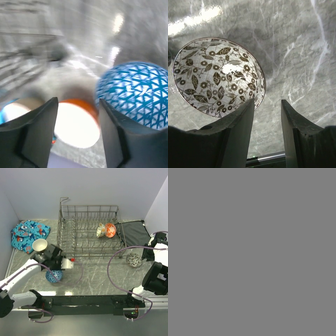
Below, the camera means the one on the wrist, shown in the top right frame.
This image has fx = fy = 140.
Would moving the gripper 200 millimeters in its pointing direction leave it still before the speckled bowl at 218,77? True or false?
=> false
Which way, and how far, should the hand shift sideways to be centered on the speckled bowl at 218,77? Report lengths in mm. Leave out the unit. Positive means left.
=> 80
